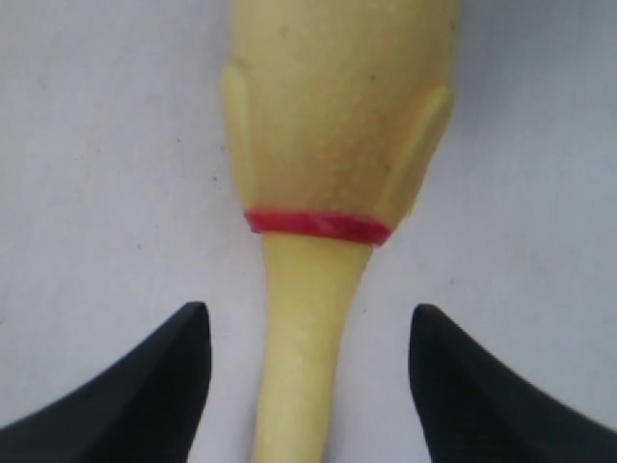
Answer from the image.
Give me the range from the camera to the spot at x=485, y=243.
around 0.200 m
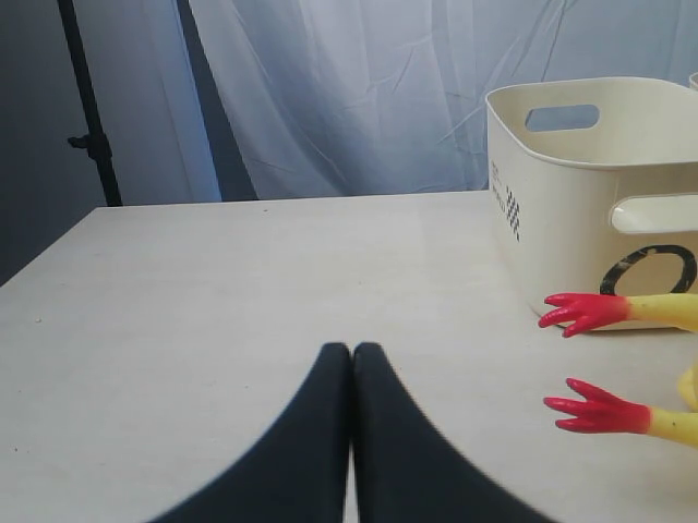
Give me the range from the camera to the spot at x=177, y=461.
around 0.349 m
